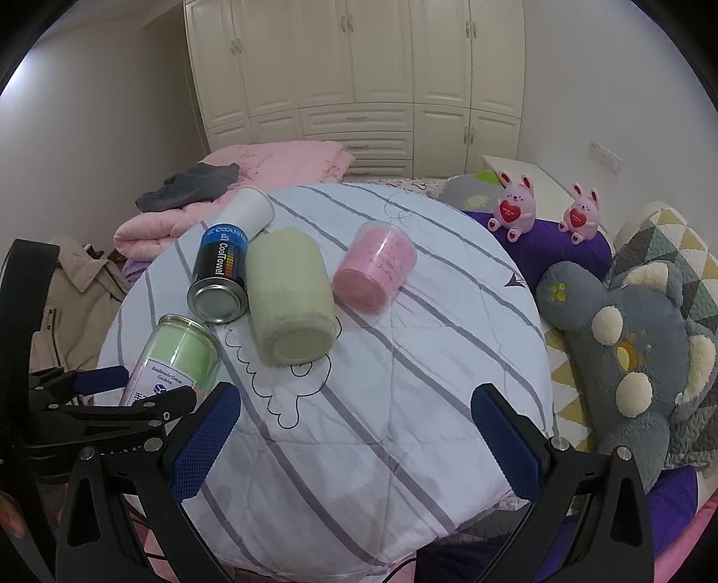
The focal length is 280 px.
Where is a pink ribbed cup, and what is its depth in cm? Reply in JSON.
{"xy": [380, 260], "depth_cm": 23.7}
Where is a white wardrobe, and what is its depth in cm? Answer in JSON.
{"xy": [417, 84], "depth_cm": 132.5}
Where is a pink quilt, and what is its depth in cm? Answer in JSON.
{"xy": [280, 164], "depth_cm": 108.6}
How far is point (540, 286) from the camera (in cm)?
61.2
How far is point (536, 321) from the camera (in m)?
0.241
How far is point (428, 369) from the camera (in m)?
0.214
